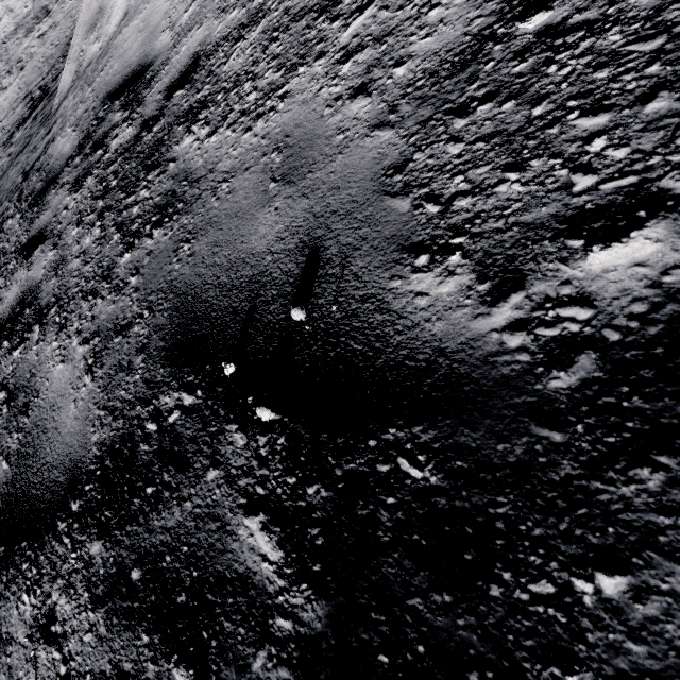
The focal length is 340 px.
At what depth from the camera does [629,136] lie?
80 cm

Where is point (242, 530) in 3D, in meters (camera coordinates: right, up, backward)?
(-0.28, -0.55, -0.97)

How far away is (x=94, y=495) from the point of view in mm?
1404

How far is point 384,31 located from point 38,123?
16.5 metres

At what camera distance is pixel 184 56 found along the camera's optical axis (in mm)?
2760

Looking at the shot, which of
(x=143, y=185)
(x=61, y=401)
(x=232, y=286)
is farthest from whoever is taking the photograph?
(x=143, y=185)

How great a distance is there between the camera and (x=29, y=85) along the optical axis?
2456 centimetres

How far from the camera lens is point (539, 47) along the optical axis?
102 cm

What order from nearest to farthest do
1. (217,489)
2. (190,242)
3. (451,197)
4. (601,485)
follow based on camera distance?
(601,485), (451,197), (217,489), (190,242)

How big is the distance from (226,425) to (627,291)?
1139mm

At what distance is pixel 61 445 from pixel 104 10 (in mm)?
7478

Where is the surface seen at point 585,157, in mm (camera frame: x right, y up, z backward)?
(603, 446, -833)

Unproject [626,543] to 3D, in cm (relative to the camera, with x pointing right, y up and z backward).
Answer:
(47, -33, -55)

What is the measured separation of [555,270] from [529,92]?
59cm

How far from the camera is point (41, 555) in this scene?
1.45 m

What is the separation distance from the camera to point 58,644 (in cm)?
120

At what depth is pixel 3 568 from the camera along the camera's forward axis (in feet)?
5.16

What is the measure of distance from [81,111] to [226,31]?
322 centimetres

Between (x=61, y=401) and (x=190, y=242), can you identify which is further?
(x=61, y=401)

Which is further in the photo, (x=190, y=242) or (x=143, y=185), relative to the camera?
(x=143, y=185)

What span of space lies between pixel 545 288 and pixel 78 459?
197 centimetres

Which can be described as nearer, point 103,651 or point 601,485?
point 601,485

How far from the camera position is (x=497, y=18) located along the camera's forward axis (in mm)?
1133
